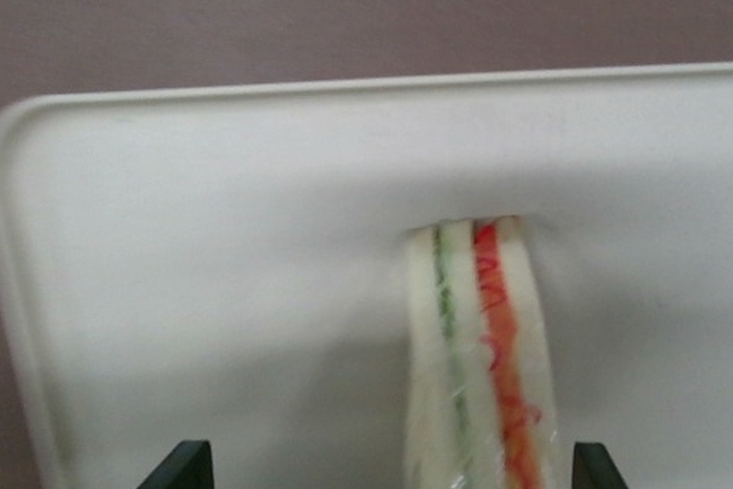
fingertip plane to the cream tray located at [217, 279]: 10.5 cm
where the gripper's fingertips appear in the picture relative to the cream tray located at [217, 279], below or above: below
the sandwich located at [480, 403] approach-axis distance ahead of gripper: 4.4 cm
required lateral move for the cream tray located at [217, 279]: left
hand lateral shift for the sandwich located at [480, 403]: right 2.5 cm
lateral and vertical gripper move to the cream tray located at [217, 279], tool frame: left 8.4 cm; up 2.4 cm
